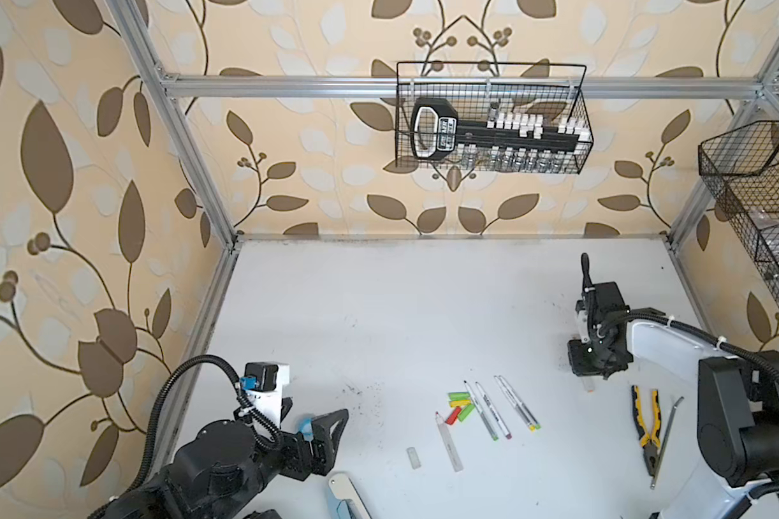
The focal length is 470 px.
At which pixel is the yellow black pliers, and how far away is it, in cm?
(652, 441), 86.7 cm
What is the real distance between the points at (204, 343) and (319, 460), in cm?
62.2
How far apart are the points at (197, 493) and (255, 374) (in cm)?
14.0
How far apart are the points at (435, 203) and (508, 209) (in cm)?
18.9
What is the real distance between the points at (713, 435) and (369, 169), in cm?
87.9
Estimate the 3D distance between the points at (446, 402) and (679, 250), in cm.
79.7
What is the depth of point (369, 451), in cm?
88.8
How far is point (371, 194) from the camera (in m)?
1.194
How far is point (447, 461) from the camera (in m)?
0.867
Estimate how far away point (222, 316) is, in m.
1.101
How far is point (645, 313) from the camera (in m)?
0.707
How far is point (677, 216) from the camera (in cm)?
121.5
